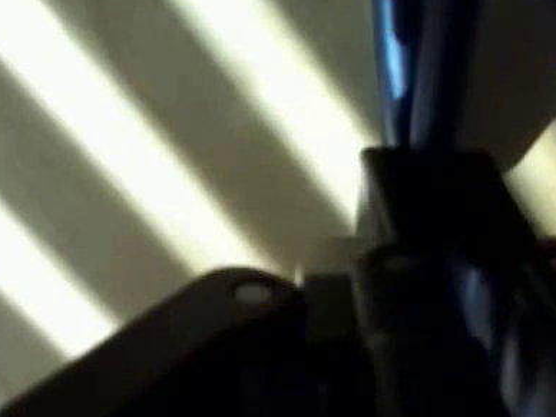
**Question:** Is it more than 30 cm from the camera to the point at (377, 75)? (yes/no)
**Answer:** no

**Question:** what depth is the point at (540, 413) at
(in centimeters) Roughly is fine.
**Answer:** 13

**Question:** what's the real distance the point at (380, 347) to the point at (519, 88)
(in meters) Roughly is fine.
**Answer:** 0.08

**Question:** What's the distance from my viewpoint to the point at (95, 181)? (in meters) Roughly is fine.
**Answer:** 0.17

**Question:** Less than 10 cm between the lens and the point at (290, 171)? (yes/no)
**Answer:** no

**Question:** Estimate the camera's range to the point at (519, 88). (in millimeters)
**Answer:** 175

